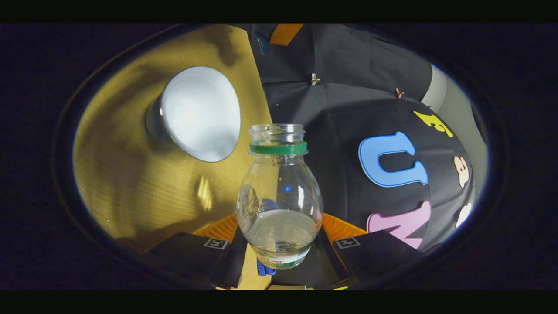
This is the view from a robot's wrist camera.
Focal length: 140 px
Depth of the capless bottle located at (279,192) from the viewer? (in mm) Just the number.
83
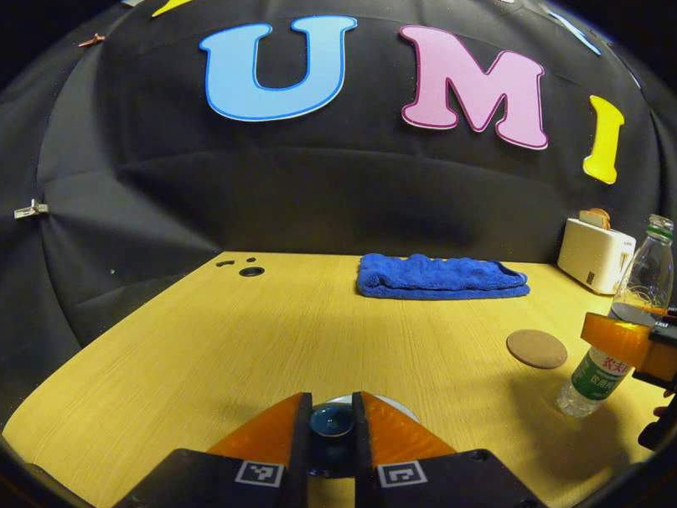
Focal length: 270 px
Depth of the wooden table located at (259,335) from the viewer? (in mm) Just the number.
324
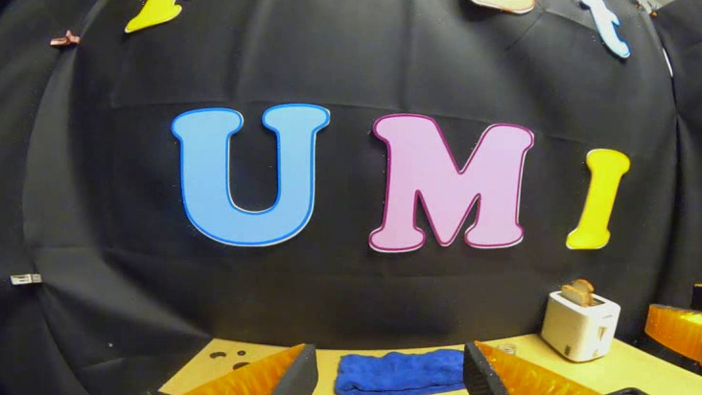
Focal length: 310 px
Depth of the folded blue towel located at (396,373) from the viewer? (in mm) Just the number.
563
